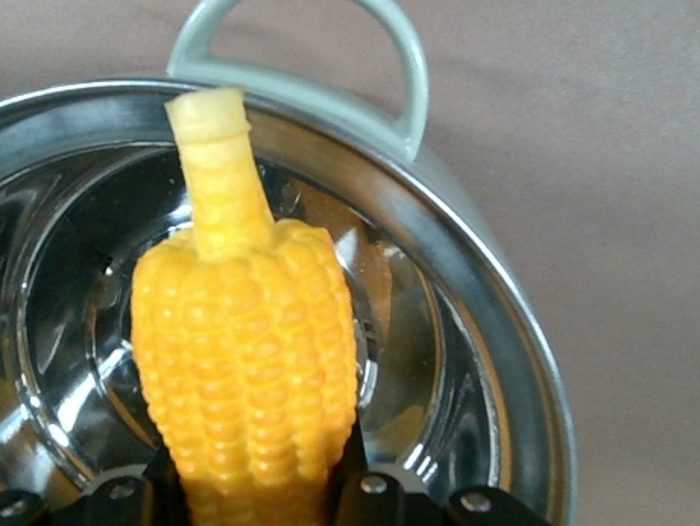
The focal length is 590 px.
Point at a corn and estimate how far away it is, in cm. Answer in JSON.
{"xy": [240, 301], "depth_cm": 11.2}
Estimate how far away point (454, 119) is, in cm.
27.3
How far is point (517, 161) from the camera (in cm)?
27.4
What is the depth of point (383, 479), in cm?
11.7
